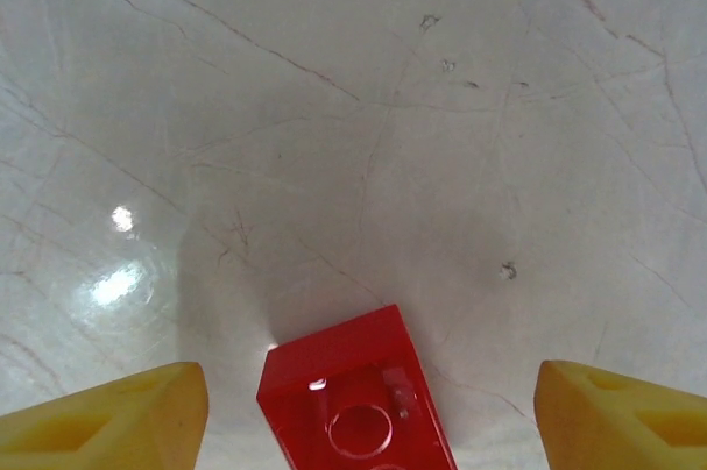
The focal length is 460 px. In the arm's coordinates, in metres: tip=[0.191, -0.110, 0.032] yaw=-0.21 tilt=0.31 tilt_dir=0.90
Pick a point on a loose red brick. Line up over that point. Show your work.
Loose red brick: pixel (355, 411)
Going straight down, the gripper lands at: (369, 387)
Gap right in the image ≈ -0.003 m
Gap up in the image ≈ -0.003 m
Image right, in the arm's axes = (cos(yaw), sin(yaw)) = (cos(-0.21), sin(-0.21)) = (0.978, -0.208)
Image up, in the arm's axes = (-sin(yaw), cos(yaw)) = (0.208, 0.978)
Move = gap right × image right + gap up × image up = -0.003 × (0.978, -0.208) + (-0.003) × (0.208, 0.978) = (-0.004, -0.002) m
Goal = tip + move = (0.191, -0.110) + (-0.004, -0.002) = (0.187, -0.112) m
Distance to move = √((-0.004)² + (-0.002)²) = 0.004 m
Lined up already (within 0.02 m)? 0.004 < 0.02, so yes
